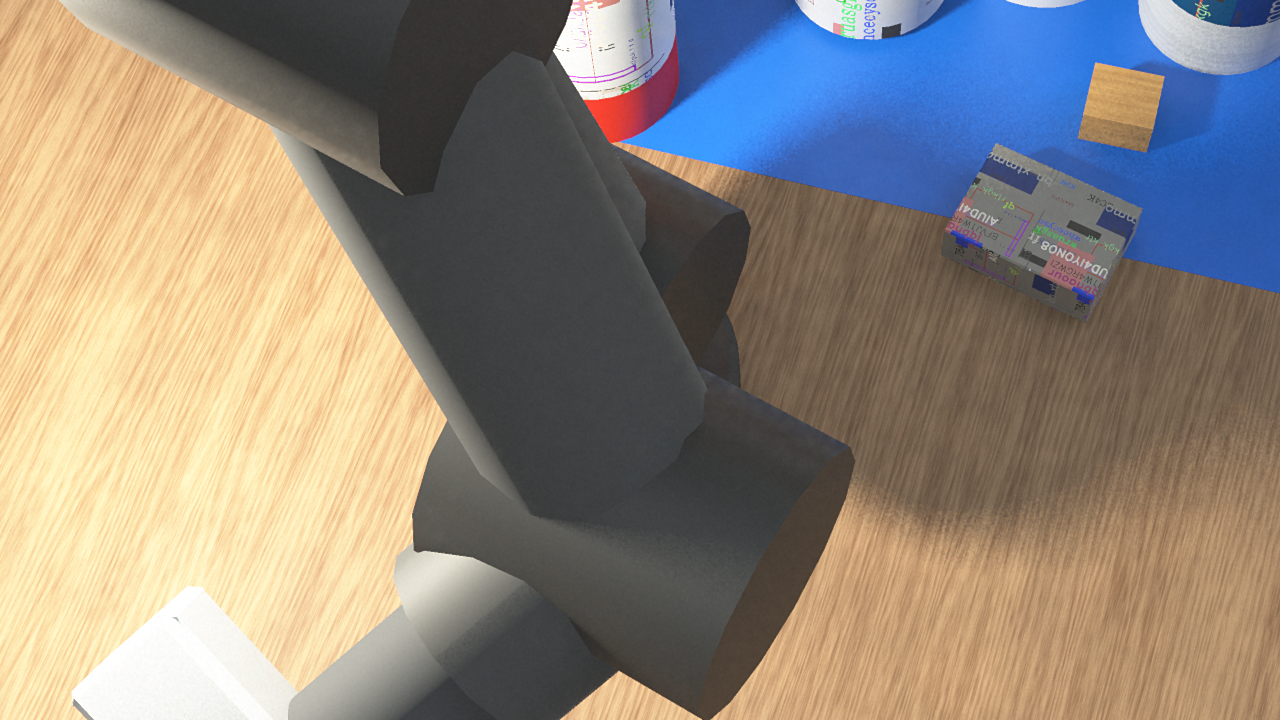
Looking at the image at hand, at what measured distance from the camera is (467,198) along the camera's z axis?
1.852ft

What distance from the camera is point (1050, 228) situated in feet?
3.158

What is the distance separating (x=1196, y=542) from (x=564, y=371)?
42.0 cm

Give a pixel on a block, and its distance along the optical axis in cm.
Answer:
(1121,107), 99.1 cm

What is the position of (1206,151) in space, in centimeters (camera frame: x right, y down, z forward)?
(26.4, -9.7, 100.2)

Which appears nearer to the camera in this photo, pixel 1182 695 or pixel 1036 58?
pixel 1182 695

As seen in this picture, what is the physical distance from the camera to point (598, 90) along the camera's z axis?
98.1cm

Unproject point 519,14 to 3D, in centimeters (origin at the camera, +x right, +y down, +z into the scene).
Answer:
(-3.1, -9.0, 55.7)

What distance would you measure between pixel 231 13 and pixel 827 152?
0.529 m

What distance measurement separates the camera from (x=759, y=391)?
0.964 m

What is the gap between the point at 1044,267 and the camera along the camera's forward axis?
0.954 meters

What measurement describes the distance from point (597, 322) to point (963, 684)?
366 mm

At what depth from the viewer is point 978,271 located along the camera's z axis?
981 mm

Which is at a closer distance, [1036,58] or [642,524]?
[642,524]

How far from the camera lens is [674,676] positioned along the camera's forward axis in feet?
2.086

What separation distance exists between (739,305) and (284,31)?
0.490 m

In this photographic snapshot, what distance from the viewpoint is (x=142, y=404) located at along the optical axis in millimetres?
981
